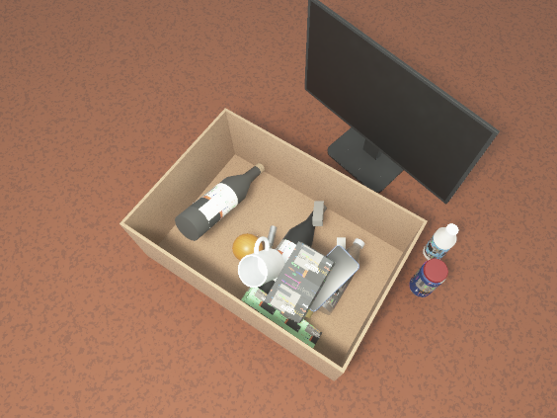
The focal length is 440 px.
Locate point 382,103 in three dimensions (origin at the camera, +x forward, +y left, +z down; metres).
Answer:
(1.121, -0.271, -0.274)

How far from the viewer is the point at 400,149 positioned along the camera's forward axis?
47.09 inches

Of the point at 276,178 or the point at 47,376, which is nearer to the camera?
the point at 47,376

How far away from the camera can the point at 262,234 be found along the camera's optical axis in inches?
49.86

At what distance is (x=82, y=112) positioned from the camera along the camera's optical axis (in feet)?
4.807

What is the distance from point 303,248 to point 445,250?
40.3 cm

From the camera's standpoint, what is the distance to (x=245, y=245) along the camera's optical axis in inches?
45.98

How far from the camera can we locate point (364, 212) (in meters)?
1.178

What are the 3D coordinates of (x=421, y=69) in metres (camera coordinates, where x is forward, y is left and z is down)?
(1.515, -0.505, -0.492)

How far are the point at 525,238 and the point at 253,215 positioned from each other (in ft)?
2.611

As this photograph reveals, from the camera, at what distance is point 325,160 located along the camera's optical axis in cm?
136.7

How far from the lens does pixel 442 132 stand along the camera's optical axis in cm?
101.7

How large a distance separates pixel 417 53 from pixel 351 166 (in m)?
0.549

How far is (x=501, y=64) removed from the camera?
1.518 metres

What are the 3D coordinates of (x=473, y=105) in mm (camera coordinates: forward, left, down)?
(1445, -663, -352)

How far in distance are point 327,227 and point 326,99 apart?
15.29 inches

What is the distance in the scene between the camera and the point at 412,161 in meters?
1.190

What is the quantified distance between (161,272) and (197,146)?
35.5cm

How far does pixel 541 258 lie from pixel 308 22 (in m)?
0.923

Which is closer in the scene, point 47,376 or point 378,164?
point 47,376
